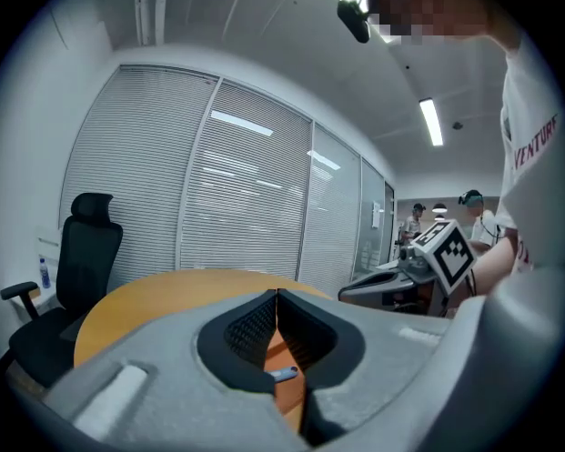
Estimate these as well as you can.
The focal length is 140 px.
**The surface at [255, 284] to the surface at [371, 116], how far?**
Close to 350 centimeters.

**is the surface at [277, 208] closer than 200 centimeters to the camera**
Yes.

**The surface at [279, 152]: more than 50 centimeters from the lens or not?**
Yes.

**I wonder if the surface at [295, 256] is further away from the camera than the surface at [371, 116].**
No.

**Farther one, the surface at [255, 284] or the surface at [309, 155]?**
The farther one is the surface at [309, 155].

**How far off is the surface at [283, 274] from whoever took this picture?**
Close to 131 centimeters.

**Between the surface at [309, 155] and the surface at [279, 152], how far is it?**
approx 39 centimeters

